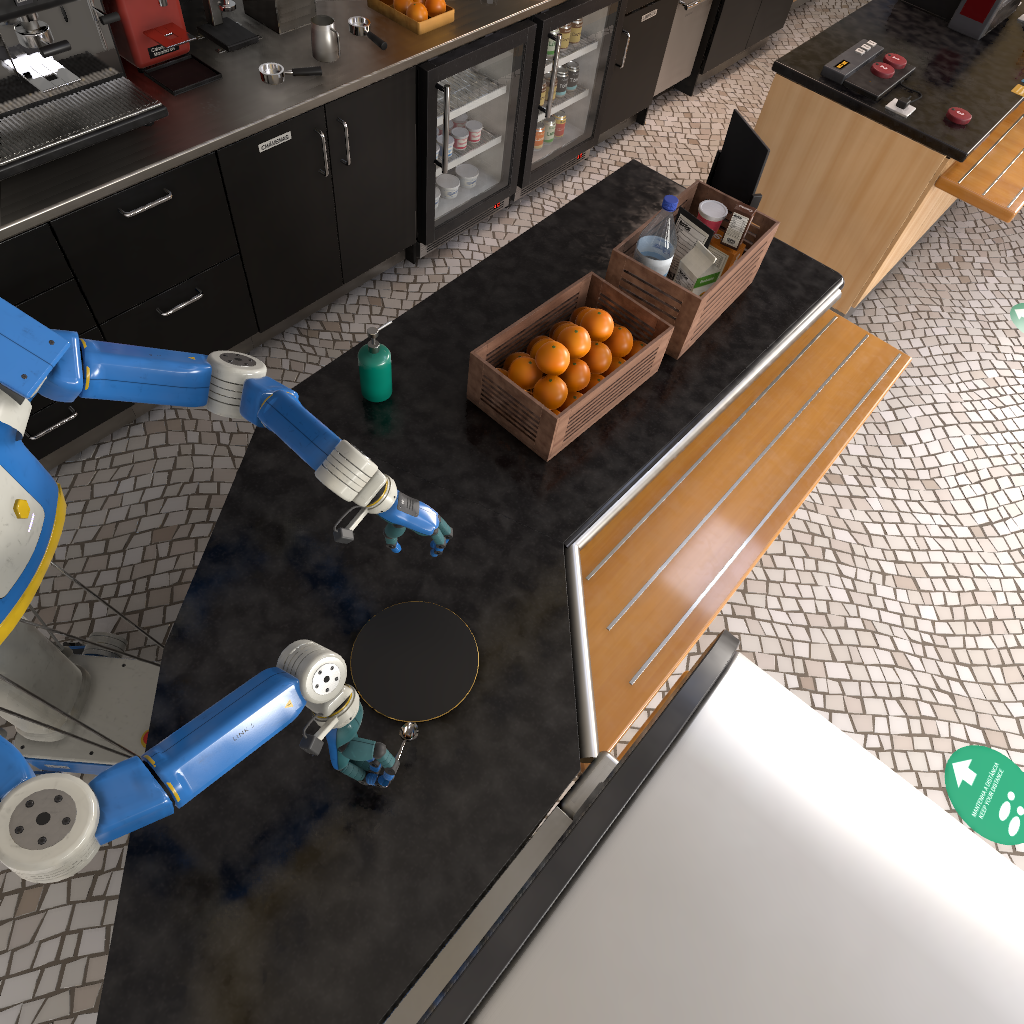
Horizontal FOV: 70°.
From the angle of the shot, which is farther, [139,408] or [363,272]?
[363,272]

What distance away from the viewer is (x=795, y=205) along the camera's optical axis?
2.947m

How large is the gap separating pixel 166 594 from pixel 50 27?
1.521 meters

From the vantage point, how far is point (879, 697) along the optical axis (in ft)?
7.463

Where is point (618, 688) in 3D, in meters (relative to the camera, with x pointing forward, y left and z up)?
(1.392, -0.203, -0.337)

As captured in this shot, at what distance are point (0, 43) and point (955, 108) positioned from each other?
2.942 m

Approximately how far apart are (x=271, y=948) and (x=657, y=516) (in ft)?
3.527

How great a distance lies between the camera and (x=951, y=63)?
9.266ft

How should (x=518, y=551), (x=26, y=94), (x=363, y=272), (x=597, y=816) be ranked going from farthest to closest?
1. (x=363, y=272)
2. (x=26, y=94)
3. (x=518, y=551)
4. (x=597, y=816)

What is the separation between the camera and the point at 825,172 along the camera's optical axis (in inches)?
109.97

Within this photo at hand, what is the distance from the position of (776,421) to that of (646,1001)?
1.695 metres

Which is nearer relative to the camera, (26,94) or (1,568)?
(1,568)

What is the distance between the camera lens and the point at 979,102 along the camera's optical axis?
2.670 metres

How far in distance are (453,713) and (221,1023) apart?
0.517 meters

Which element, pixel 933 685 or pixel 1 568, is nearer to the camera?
pixel 1 568

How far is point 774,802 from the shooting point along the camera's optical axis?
1.139 feet

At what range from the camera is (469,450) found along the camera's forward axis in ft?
5.063

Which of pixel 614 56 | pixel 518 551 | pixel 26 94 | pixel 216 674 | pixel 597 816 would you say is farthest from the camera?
pixel 614 56

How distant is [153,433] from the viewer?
8.282ft

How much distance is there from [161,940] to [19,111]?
2.028m

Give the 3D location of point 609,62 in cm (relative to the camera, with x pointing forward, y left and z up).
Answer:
(326.2, -43.6, 200.8)

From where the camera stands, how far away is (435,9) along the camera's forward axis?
99.15 inches

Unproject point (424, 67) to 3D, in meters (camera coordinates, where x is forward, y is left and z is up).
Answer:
(2.478, 0.297, 1.509)
